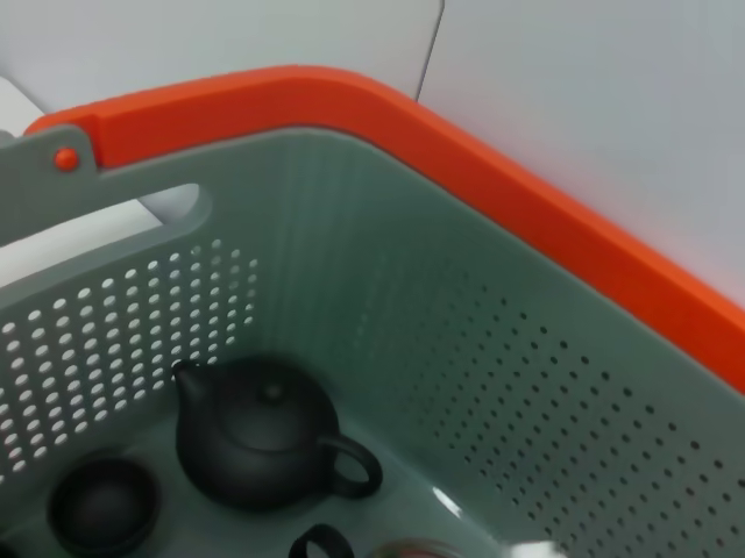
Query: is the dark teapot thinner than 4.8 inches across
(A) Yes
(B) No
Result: A
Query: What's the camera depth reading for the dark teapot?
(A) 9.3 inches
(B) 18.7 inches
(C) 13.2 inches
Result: C
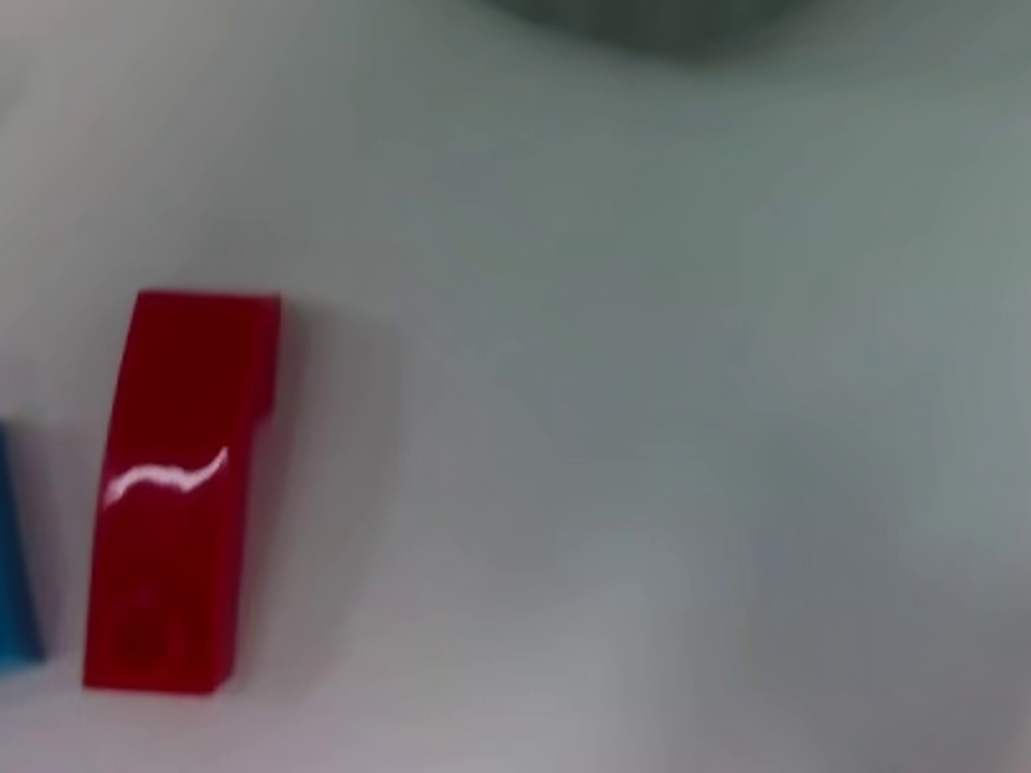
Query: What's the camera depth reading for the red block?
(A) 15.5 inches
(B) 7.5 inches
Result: B
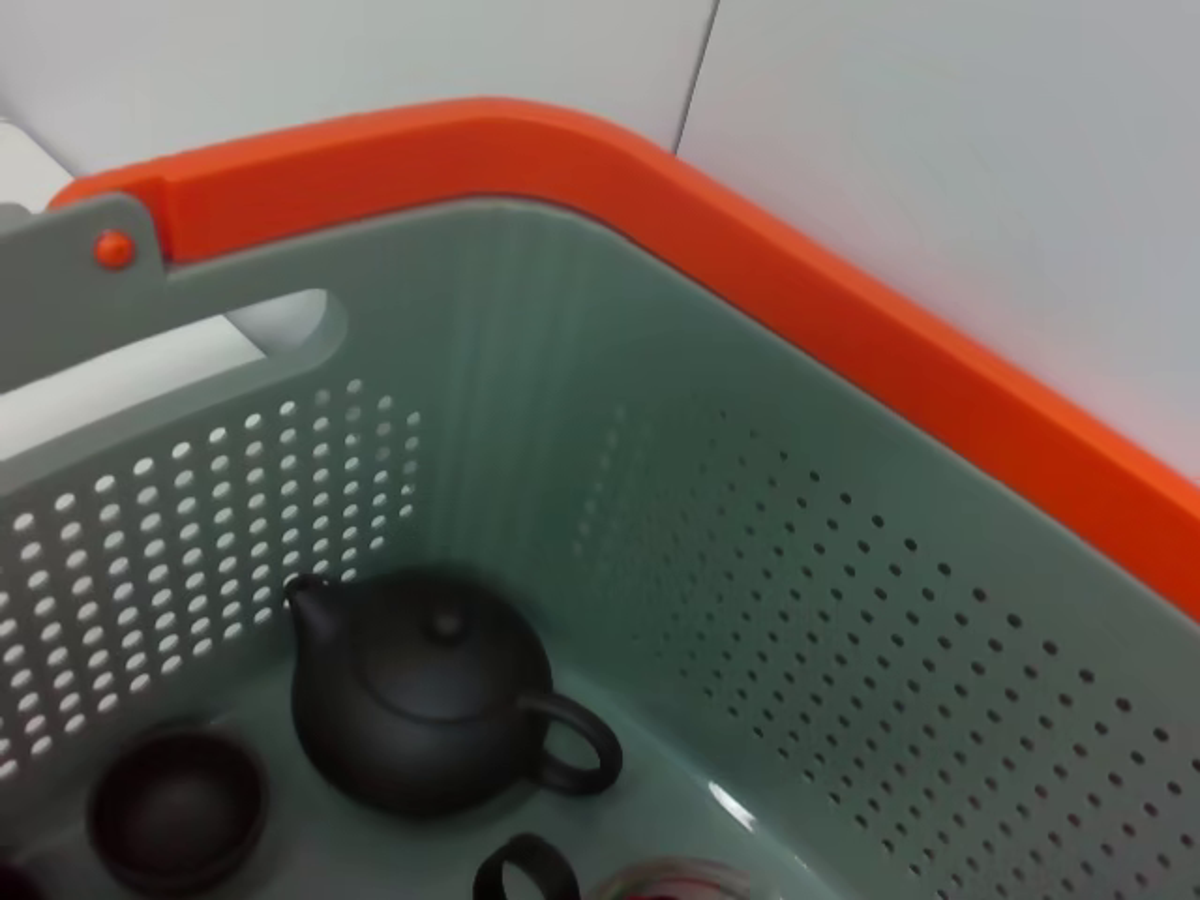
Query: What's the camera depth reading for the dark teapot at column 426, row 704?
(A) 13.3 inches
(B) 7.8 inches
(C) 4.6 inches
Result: A
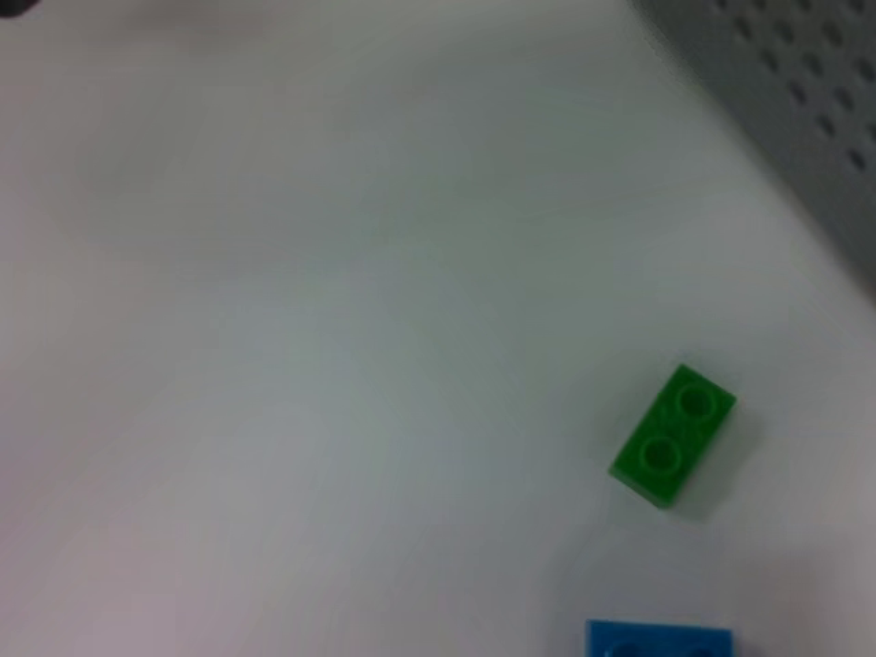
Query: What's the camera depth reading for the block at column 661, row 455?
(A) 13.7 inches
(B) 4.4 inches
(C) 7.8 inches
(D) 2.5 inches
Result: C
